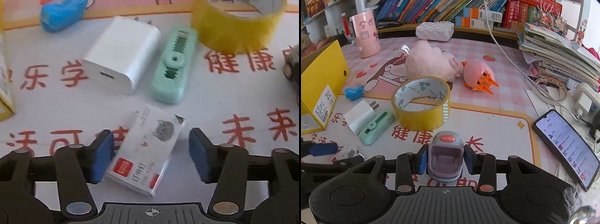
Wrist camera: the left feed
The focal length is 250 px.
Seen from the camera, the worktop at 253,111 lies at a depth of 7.0 in.
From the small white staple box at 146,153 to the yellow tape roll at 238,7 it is 7.1 in.
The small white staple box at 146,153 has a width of 1.2 in.
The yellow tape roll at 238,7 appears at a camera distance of 9.8 in.
